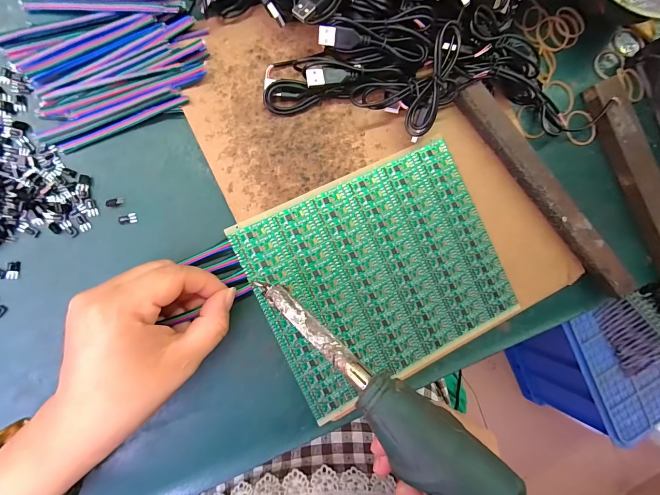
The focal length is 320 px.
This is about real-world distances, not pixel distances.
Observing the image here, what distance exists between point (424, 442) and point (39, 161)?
11.97 inches

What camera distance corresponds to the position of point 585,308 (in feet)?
0.974

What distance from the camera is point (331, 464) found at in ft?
0.954

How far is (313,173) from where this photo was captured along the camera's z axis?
25.6 centimetres

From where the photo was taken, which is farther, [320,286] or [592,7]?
[592,7]

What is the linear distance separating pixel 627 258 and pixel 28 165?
1.713ft

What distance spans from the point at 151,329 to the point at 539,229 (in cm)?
31.2

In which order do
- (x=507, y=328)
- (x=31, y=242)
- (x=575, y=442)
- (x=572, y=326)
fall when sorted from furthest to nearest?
(x=575, y=442)
(x=572, y=326)
(x=507, y=328)
(x=31, y=242)

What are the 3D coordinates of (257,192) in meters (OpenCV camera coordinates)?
(-0.056, -0.042, 0.248)

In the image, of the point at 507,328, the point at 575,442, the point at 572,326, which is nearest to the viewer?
the point at 507,328

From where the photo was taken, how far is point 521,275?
0.283 metres

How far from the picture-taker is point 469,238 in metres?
0.273

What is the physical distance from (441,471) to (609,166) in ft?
1.053

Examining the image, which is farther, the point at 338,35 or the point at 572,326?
the point at 572,326

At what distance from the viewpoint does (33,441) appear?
17.7 cm

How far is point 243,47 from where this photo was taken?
252 mm

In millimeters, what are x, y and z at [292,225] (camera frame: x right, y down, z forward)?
(-30, -17, 251)

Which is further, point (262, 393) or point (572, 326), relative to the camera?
point (572, 326)

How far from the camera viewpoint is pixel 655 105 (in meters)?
0.320

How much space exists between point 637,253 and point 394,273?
255 mm

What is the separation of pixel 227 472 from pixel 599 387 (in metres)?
0.961

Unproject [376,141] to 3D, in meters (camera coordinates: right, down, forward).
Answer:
(0.039, -0.088, 0.266)

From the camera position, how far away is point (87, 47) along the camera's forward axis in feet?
0.760
